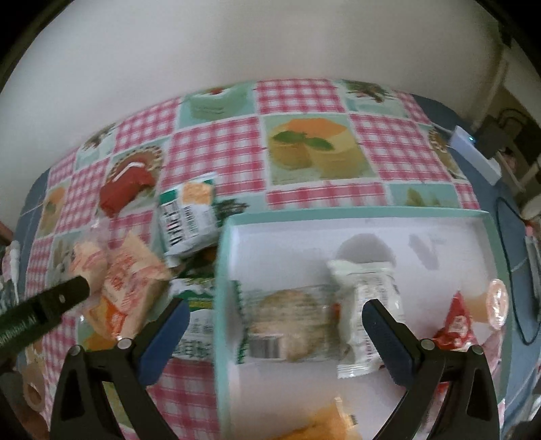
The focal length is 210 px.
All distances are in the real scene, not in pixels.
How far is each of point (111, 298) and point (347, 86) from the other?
41.2cm

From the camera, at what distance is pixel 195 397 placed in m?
0.126

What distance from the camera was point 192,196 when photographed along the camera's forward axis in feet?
0.559

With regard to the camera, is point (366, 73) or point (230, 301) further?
point (366, 73)

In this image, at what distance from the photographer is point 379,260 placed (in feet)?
0.534

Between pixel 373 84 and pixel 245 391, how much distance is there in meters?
0.467

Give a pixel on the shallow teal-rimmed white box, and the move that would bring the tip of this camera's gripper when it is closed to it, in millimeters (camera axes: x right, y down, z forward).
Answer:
[221, 271], offset (-37, -14, 11)

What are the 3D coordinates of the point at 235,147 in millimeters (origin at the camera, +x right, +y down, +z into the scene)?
(-46, -107, 226)

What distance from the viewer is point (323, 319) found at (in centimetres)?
12.9

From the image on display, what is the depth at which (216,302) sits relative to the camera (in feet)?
0.428

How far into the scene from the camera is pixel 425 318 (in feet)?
0.454

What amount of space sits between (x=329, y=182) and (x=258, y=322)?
147mm

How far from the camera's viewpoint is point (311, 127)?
0.232 m

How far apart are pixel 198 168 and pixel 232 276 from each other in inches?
5.45

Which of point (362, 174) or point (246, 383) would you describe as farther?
point (362, 174)

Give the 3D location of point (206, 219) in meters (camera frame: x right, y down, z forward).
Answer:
(-0.054, -0.015, 0.162)

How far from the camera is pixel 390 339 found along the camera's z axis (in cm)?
7.0

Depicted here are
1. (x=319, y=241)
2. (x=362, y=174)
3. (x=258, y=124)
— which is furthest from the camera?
(x=258, y=124)
